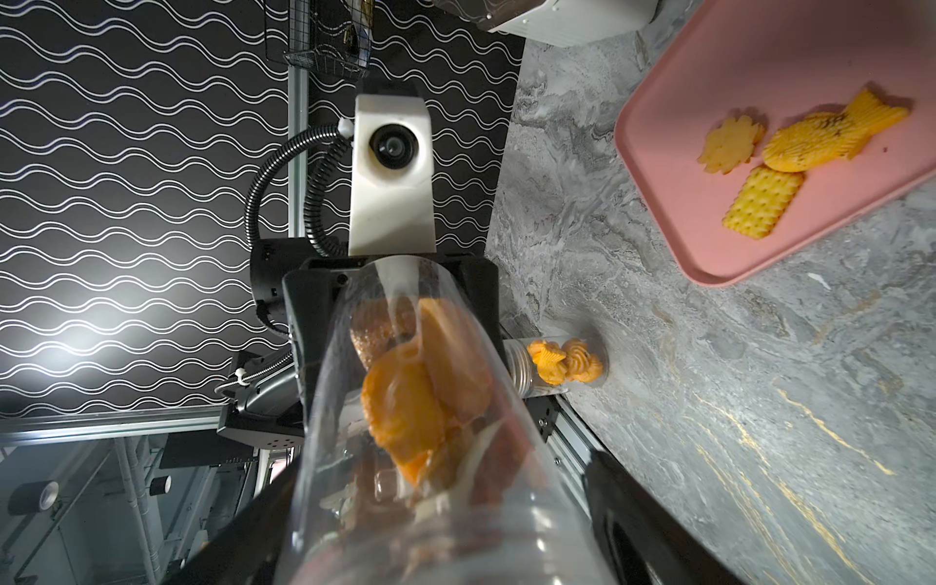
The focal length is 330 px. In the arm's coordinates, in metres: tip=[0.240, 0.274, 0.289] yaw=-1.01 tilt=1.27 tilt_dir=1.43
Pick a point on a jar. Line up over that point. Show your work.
Jar: at (531, 386)
Spot straight below the gripper: (890, 417)
Gap right in the image ~ -0.227 m
Gap up in the image ~ 0.001 m
Image right, in the arm's axes = (cos(yaw), sin(yaw)) = (cos(-1.01), sin(-1.01)) = (0.532, -0.847)
Image up, in the arm's axes = (-sin(yaw), cos(yaw)) = (0.847, 0.532)
Move = gap right * image right + gap up * image up = -0.227 * (0.532, -0.847) + 0.001 * (0.847, 0.532) = (-0.120, 0.193) m
Target = tip + move = (0.240, 0.274) + (-0.120, 0.193) = (0.120, 0.467) m
Length of the move = sqrt((-0.120)**2 + 0.193**2) = 0.227 m
Lined up already (within 0.02 m)? 0.227 >= 0.02, so no
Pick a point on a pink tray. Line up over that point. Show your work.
Pink tray: at (778, 57)
Spot straight below the gripper: (890, 417)
Gap right in the image ~ -0.010 m
Gap up in the image ~ 0.240 m
Image right, in the arm's axes = (cos(yaw), sin(yaw)) = (cos(-1.01), sin(-1.01)) = (0.532, -0.847)
Image up, in the arm's axes = (-sin(yaw), cos(yaw)) = (0.847, 0.532)
Move = gap right * image right + gap up * image up = -0.010 * (0.532, -0.847) + 0.240 * (0.847, 0.532) = (0.198, 0.136) m
Target = tip + move = (0.240, 0.274) + (0.198, 0.136) = (0.438, 0.410) m
Length of the move = sqrt(0.198**2 + 0.136**2) = 0.240 m
Lined up already (within 0.02 m)? 0.240 >= 0.02, so no
